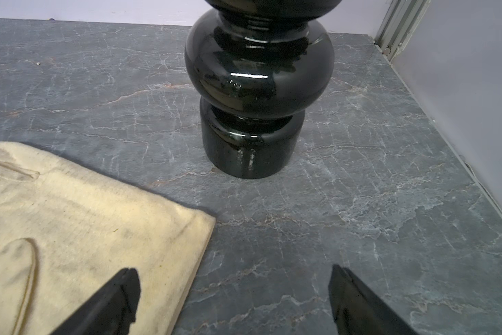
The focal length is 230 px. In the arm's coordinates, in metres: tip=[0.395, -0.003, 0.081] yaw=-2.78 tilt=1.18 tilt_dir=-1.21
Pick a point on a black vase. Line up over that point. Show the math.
Black vase: pixel (258, 70)
Going straight down, the gripper lands at: (229, 314)
Gap right in the picture ≈ 0.013 m
Gap up in the picture ≈ 0.098 m
Picture right, in the arm's axes = (cos(yaw), sin(yaw)) = (cos(-2.78), sin(-2.78)) = (-0.935, -0.354)
Picture up, in the arm's axes = (-sin(yaw), cos(yaw)) = (0.354, -0.935)
Move = gap right × picture right + gap up × picture up = 0.013 × (-0.935, -0.354) + 0.098 × (0.354, -0.935) = (0.023, -0.096) m
New position = tip + move = (0.395, -0.003) + (0.023, -0.096) = (0.418, -0.099) m
Distance to move = √(0.023² + (-0.096)²) = 0.099 m
Lined up already (within 0.02 m)? 0.099 ≥ 0.02, so no
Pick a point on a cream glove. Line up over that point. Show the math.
Cream glove: pixel (52, 238)
Going straight down, the gripper lands at: (229, 314)
Gap right in the picture ≈ -0.126 m
Gap up in the picture ≈ 0.039 m
Picture right, in the arm's axes = (cos(yaw), sin(yaw)) = (cos(-2.78), sin(-2.78)) = (-0.935, -0.354)
Picture up, in the arm's axes = (-sin(yaw), cos(yaw)) = (0.354, -0.935)
Move = gap right × picture right + gap up × picture up = -0.126 × (-0.935, -0.354) + 0.039 × (0.354, -0.935) = (0.132, 0.008) m
New position = tip + move = (0.395, -0.003) + (0.132, 0.008) = (0.527, 0.005) m
Distance to move = √(0.132² + 0.008²) = 0.132 m
Lined up already (within 0.02 m)? 0.132 ≥ 0.02, so no
